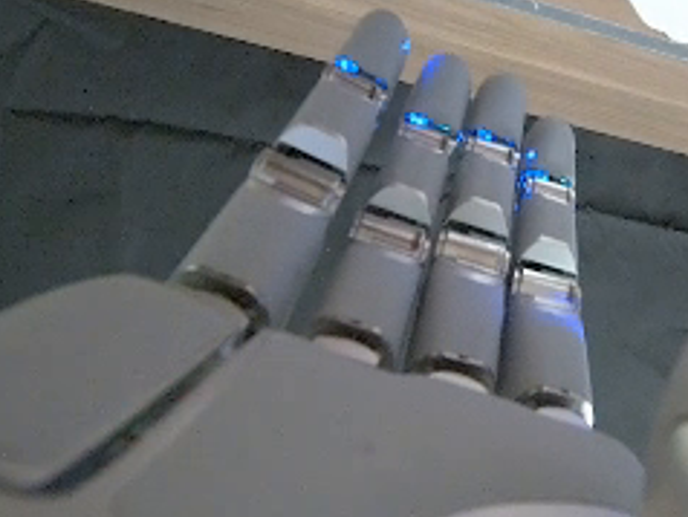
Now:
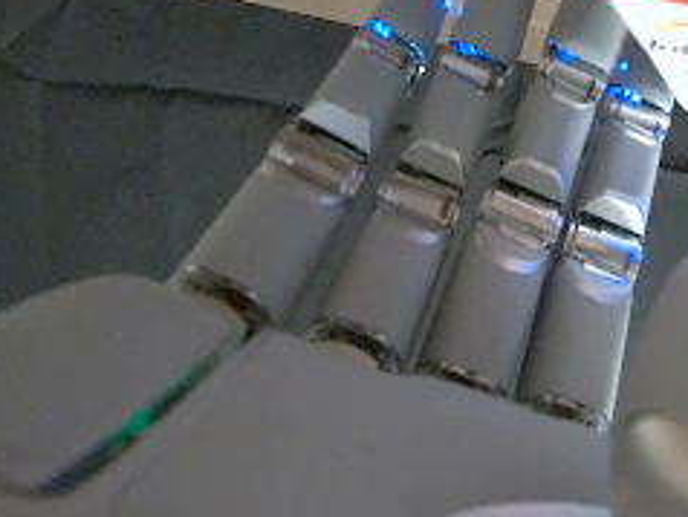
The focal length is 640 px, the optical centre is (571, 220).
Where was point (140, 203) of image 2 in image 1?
[93, 233]
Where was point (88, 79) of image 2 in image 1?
[52, 107]
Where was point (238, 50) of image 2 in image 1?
[207, 86]
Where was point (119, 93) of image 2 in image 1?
[83, 123]
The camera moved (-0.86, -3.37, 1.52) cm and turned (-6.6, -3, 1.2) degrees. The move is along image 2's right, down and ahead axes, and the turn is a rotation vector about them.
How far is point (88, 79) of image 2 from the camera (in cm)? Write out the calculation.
In image 1: (52, 107)
Lens distortion: small, but non-square pixels can throw off triangulation
Depth by eye ≈ 53.4 cm
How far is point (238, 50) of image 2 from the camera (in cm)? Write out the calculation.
In image 1: (207, 86)
Lens distortion: small, but non-square pixels can throw off triangulation
Depth by eye ≈ 54.7 cm
